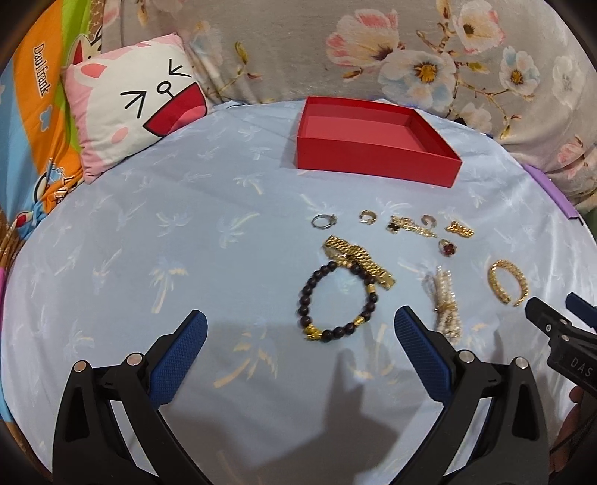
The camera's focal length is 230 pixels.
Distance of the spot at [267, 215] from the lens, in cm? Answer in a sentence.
The distance between the lens and the spot at [267, 215] is 23.2 centimeters.
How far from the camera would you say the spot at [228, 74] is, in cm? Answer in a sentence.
In camera coordinates, the spot at [228, 74] has a depth of 48.4 centimeters.
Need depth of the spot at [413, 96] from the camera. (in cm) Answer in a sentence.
The spot at [413, 96] has a depth from the camera of 47.6 centimeters.
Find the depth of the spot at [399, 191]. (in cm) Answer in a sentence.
From the viewpoint of this photo, the spot at [399, 191] is 27.2 centimeters away.
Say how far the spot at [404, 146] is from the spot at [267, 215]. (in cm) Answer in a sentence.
The 3D distance between the spot at [404, 146] and the spot at [267, 215] comes to 30.8 centimeters.
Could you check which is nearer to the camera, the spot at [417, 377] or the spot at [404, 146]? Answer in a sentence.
Comparing how far the spot at [417, 377] and the spot at [404, 146] are from the camera, the nearer is the spot at [417, 377].
